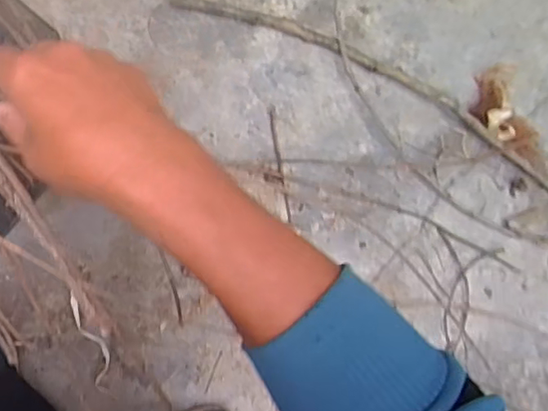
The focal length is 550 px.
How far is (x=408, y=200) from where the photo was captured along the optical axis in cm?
91.6

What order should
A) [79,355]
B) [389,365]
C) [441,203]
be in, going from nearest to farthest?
[389,365], [79,355], [441,203]

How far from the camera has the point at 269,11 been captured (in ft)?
2.695

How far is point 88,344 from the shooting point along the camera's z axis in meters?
0.757

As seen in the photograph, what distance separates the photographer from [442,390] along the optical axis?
27.7cm

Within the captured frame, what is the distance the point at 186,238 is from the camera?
10.45 inches

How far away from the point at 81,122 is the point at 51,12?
0.553 m

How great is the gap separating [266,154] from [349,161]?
131mm

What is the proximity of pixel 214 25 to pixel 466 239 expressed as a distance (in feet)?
1.743

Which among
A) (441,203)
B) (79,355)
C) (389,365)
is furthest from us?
(441,203)

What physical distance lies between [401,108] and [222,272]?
2.251 ft

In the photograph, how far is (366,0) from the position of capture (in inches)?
34.38

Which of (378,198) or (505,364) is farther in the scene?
(505,364)

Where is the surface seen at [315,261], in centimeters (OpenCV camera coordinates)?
(1.9, 2.8, 28.6)

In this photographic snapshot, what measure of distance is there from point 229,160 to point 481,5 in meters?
0.466

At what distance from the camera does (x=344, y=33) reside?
85.2 cm

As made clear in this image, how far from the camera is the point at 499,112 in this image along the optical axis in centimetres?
90.4

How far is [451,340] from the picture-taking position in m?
0.925

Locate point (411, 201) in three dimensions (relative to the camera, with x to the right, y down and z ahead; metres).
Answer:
(0.205, -0.007, 0.919)

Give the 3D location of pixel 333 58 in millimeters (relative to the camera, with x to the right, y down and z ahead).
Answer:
(82, -219, 851)

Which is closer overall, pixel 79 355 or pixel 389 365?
pixel 389 365

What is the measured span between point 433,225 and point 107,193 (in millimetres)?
742

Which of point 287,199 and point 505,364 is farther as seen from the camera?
point 505,364
